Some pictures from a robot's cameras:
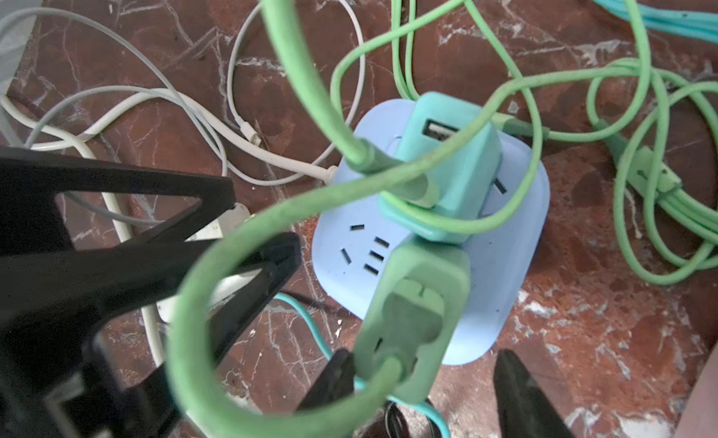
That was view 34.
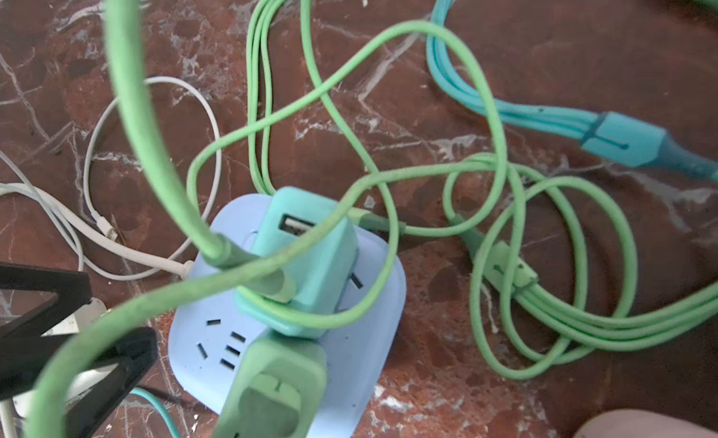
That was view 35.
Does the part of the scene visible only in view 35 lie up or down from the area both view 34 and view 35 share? up
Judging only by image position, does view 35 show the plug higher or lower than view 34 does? lower
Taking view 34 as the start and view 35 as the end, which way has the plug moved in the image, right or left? left
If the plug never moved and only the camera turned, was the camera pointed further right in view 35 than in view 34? yes
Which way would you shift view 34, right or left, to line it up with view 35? left
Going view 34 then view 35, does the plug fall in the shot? yes
